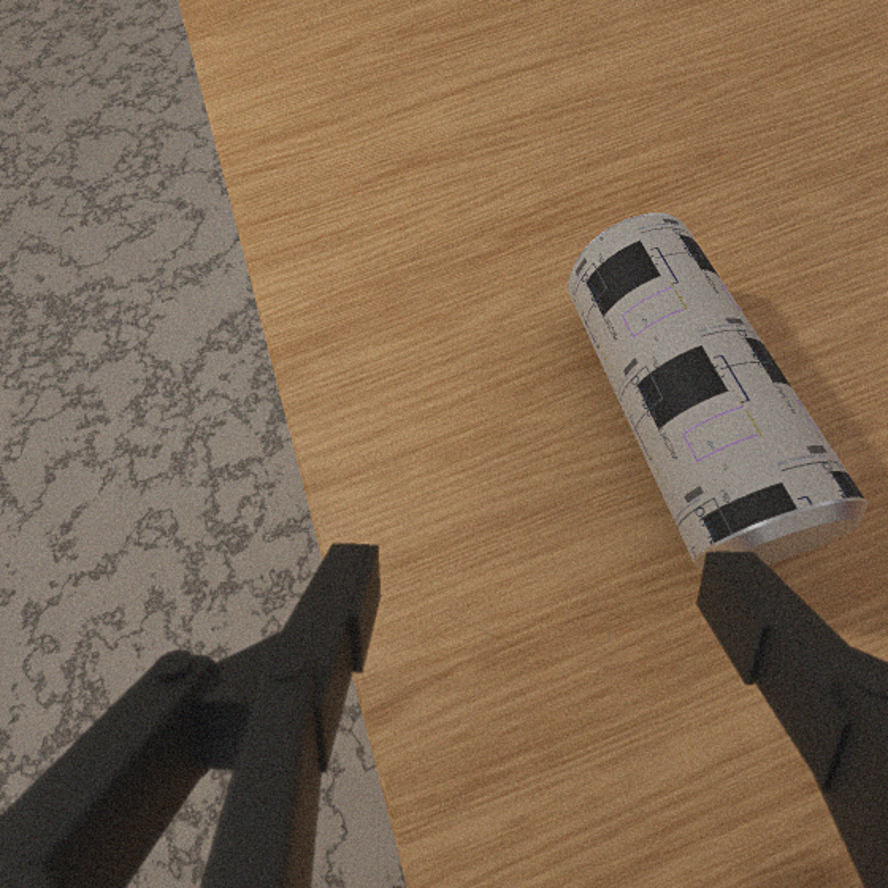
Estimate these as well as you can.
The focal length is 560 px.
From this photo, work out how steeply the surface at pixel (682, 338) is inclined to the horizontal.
18 deg

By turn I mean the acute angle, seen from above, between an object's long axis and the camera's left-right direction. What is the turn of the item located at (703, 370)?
77 deg

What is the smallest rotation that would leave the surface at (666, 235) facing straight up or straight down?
14 deg

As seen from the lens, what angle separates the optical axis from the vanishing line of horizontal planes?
62 deg

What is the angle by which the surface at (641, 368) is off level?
55 deg

